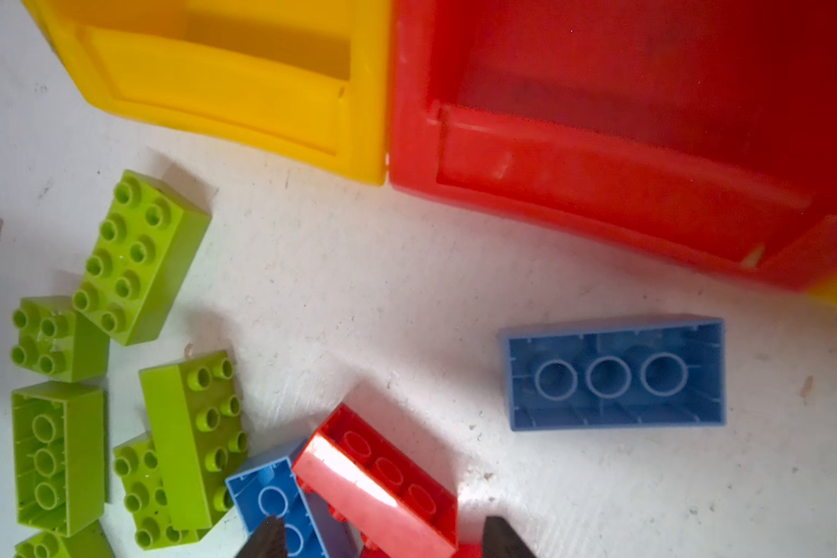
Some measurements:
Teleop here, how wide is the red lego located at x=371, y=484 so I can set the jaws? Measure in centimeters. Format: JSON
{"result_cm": 3.4}
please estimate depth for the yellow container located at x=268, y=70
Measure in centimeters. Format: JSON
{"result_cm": 11.2}
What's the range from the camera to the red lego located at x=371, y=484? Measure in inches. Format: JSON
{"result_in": 5.4}
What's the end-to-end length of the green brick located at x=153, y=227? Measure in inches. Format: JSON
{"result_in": 2.6}
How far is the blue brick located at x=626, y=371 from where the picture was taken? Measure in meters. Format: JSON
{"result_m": 0.122}
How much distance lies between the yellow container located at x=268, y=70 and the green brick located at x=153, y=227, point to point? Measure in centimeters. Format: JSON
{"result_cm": 7.9}
